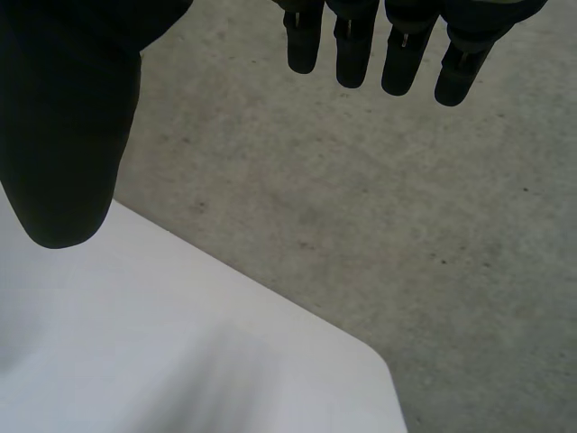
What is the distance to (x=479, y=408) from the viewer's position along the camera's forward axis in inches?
26.93

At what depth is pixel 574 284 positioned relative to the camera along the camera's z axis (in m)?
0.619

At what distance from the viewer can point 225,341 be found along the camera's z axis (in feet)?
1.508

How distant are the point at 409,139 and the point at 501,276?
0.297 metres

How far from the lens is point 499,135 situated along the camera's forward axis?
0.584 m

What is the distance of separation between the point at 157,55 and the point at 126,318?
17.72 inches

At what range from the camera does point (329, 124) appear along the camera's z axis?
608 millimetres

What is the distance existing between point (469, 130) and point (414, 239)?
0.205 m

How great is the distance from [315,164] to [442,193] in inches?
8.85

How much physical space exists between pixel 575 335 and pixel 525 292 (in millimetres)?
123

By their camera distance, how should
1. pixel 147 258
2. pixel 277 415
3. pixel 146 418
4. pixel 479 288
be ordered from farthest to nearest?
1. pixel 479 288
2. pixel 147 258
3. pixel 277 415
4. pixel 146 418

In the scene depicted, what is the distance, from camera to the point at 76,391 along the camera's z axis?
11.59 inches

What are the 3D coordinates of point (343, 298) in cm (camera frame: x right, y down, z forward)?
(11.0, 15.9, 66.7)

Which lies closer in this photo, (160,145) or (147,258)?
(147,258)

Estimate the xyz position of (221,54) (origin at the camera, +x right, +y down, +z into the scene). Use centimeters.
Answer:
(-10.9, -27.1, 60.3)

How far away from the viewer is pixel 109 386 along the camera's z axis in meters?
0.313

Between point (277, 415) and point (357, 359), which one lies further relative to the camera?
point (357, 359)

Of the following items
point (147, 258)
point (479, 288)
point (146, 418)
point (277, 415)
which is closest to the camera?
point (146, 418)

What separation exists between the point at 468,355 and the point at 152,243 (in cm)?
61.2

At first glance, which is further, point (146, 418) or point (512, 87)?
point (512, 87)

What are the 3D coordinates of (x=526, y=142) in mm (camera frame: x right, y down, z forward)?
(399, -118, 581)

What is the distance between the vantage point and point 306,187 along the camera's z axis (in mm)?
633

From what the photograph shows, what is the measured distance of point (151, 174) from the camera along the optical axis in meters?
0.657
